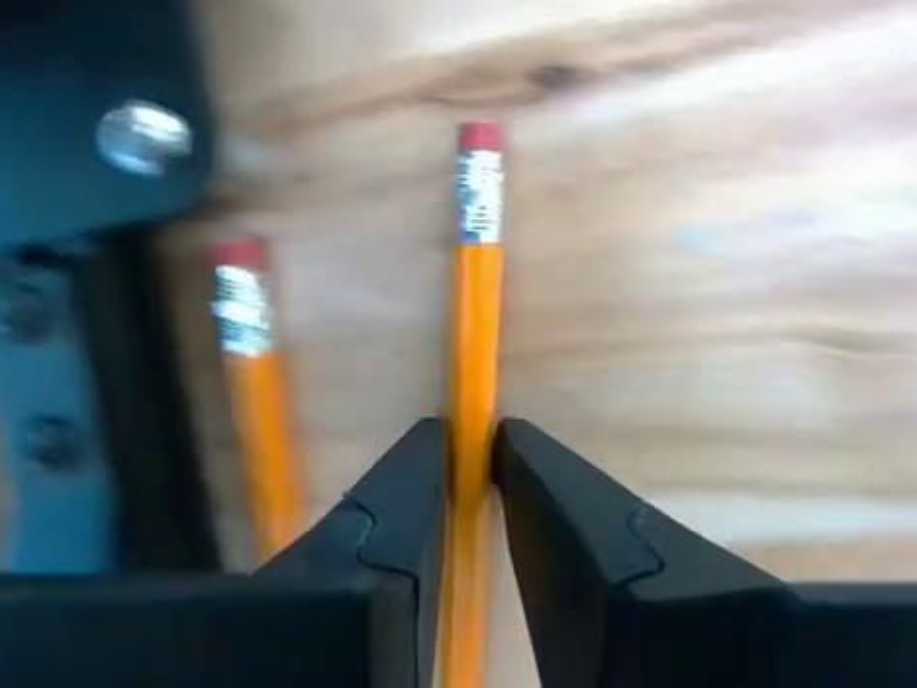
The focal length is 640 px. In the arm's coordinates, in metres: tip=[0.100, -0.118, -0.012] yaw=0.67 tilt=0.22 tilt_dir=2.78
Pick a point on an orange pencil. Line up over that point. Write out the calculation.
Orange pencil: at (475, 355)
Spot straight below the gripper: (483, 447)
Gap right in the image ~ -0.002 m
Gap up in the image ~ 0.015 m
Image right, in the arm's axes = (cos(yaw), sin(yaw)) = (cos(0.67), sin(0.67)) = (0.784, 0.621)
Image up, in the arm's axes = (-sin(yaw), cos(yaw)) = (-0.621, 0.784)
Move = gap right * image right + gap up * image up = -0.002 * (0.784, 0.621) + 0.015 * (-0.621, 0.784) = (-0.011, 0.011) m
Goal = tip + move = (0.100, -0.118) + (-0.011, 0.011) = (0.089, -0.107) m
Length of the move = sqrt((-0.011)**2 + 0.011**2) = 0.016 m
Lined up before moving (within 0.02 m)? 0.016 < 0.02, so yes
